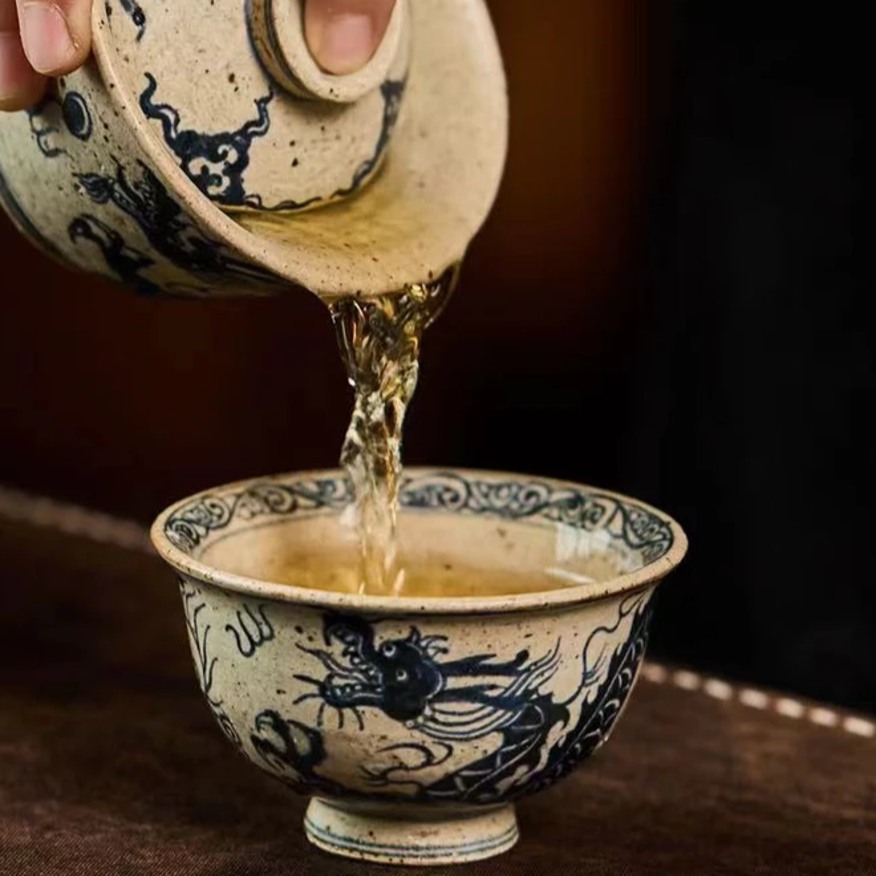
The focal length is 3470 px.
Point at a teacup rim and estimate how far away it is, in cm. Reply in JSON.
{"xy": [422, 604], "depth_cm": 54.6}
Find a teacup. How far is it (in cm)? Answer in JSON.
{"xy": [420, 662], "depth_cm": 55.0}
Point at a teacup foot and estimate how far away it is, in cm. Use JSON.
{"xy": [408, 834], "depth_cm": 57.8}
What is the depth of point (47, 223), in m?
0.606
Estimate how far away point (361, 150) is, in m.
0.621
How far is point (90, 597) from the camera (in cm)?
73.7
